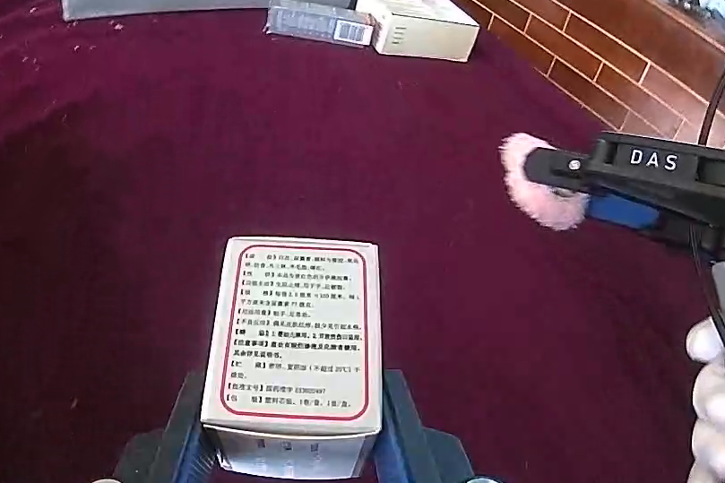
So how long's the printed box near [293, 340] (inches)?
2.1

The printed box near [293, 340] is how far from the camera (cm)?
10.5

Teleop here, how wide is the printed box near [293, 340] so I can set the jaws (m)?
0.033

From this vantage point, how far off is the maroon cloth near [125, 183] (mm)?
296

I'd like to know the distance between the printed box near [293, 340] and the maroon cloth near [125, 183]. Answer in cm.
21.9

